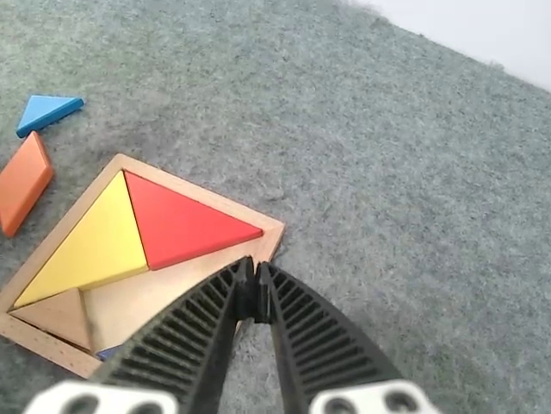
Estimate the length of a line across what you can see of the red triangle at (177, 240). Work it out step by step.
Physical span ≈ 4.3 cm
Opposite edges: (167, 265), (194, 200)
Apparent span = √((194 - 167)² + (265 - 200)²) = 70 px
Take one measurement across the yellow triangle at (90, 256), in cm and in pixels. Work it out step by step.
Physical span ≈ 4.0 cm
Opposite edges: (66, 237), (118, 279)
Apparent span = √((118 - 66)² + (279 - 237)²) = 67 px
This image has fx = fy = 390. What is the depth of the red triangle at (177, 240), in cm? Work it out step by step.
Distance from the camera = focal length × physical span / apparent span = 390 × 4.3 / 70 = 24.0 cm
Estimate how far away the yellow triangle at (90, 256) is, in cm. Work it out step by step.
Distance from the camera = focal length × physical span / apparent span = 390 × 4.0 / 67 = 23.3 cm
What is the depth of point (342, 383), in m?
0.08
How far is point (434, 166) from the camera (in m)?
0.29
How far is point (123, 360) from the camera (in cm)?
8.5
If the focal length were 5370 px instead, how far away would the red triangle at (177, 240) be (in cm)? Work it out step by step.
Distance from the camera = focal length × physical span / apparent span = 5370 × 4.3 / 70 = 329.9 cm
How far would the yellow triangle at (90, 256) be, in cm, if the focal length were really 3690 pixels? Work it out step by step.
Distance from the camera = focal length × physical span / apparent span = 3690 × 4.0 / 67 = 220.3 cm
